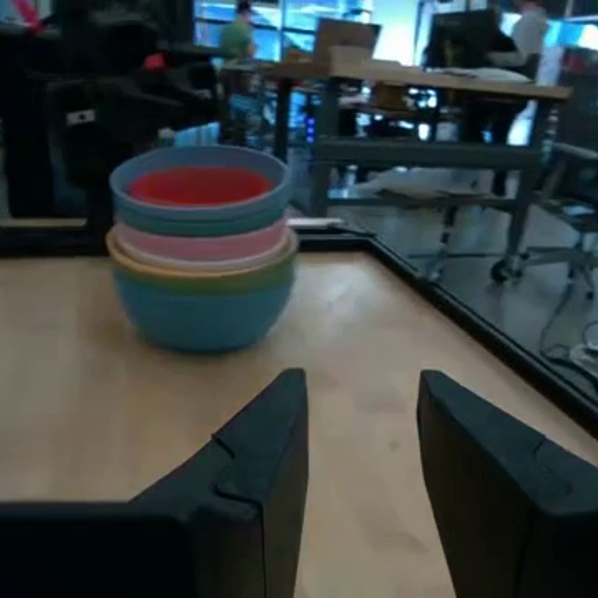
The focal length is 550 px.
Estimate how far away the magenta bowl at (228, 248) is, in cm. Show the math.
Actual span: about 13.8 cm
Edge pixels: (119, 244), (281, 239)
Span in pixels = sqrt((281 - 119)^2 + (244 - 239)^2) = 162 px
Depth = focal length * actual span / span in pixels = 550 * 13.8 / 162 = 46.9 cm
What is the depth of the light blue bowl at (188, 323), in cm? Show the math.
Actual span: about 13.8 cm
Edge pixels: (123, 308), (279, 316)
Span in pixels = sqrt((279 - 123)^2 + (316 - 308)^2) = 156 px
Depth = focal length * actual span / span in pixels = 550 * 13.8 / 156 = 48.7 cm
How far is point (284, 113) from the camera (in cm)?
289.3
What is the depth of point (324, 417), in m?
0.414
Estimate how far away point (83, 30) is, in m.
0.540
